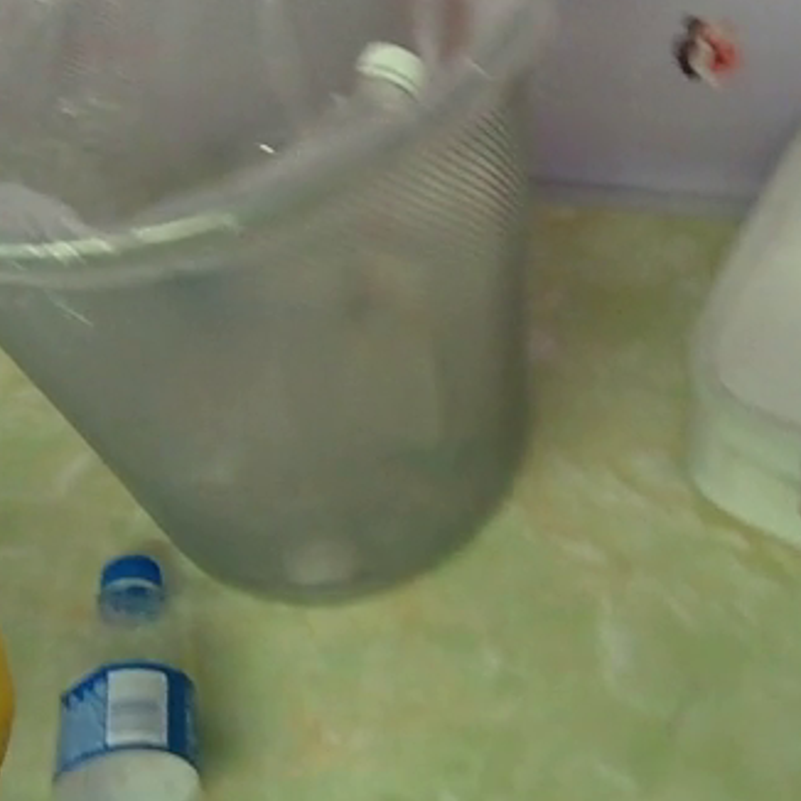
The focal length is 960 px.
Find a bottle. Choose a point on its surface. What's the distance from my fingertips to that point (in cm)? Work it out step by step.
Where the fingertips would meet: pixel (420, 656), depth ≈ 9.3 cm
Bottle: pixel (126, 777), depth ≈ 38.7 cm
Ahead = object depth - fingertip depth = 38.7 - 9.3 = 29.4 cm
Right of the fingertips ≈ -11.4 cm
Down from the fingertips ≈ 16.6 cm
Total distance = sqrt(ahead^2 + right^2 + down^2) = sqrt(29.4^2 + (-11.4)^2 + 16.6^2) = 35.6 cm
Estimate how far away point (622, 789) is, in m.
0.395
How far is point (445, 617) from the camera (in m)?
0.457
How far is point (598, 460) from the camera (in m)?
0.499
